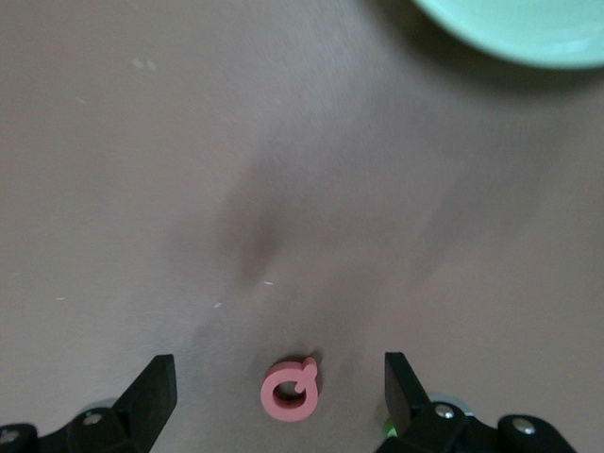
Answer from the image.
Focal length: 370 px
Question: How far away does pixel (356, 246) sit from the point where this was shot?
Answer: Approximately 0.201 metres

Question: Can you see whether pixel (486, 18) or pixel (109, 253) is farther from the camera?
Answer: Pixel (109, 253)

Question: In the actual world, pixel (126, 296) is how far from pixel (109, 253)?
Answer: Approximately 0.026 metres

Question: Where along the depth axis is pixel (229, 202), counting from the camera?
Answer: Approximately 0.198 metres

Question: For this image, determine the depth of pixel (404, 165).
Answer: Approximately 0.194 metres

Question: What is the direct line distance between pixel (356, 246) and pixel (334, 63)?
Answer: Approximately 0.097 metres

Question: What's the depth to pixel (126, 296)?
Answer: Approximately 0.205 metres

